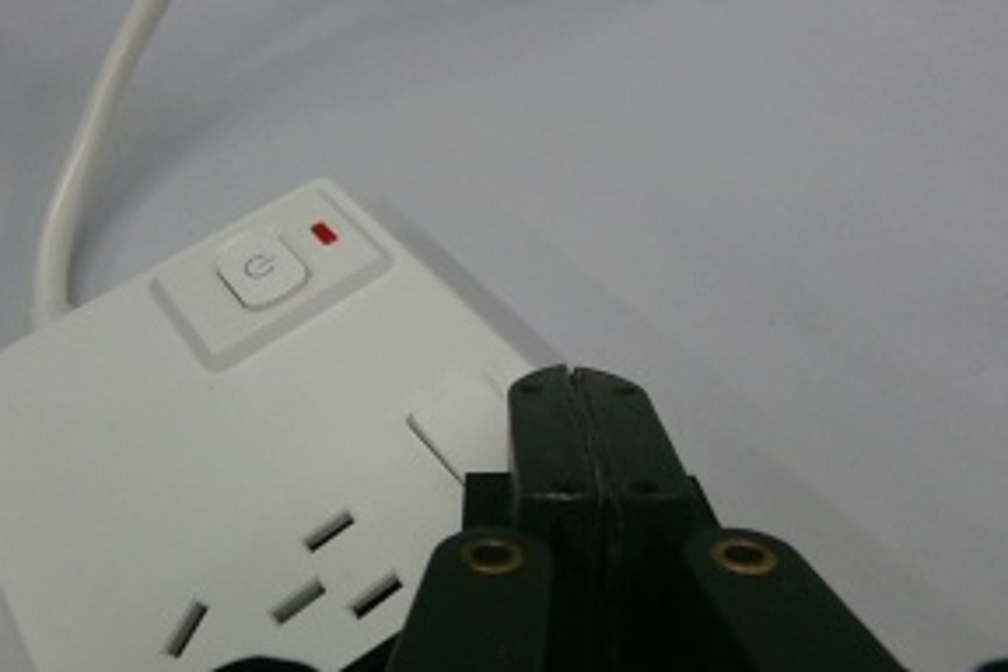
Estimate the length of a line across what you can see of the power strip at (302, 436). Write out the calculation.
True size ≈ 8.2 cm
Endpoints: (9, 598), (490, 333)
Size in the image = √((490 - 9)² + (598 - 333)²) = 549 px
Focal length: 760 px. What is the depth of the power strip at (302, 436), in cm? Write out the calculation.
Depth = focal length × true size / size in the image = 760 × 8.2 / 549 = 11.4 cm
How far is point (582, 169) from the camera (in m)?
0.187
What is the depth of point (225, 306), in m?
0.134
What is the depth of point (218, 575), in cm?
10.8
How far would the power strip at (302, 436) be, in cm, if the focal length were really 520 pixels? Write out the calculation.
Depth = focal length × true size / size in the image = 520 × 8.2 / 549 = 7.8 cm
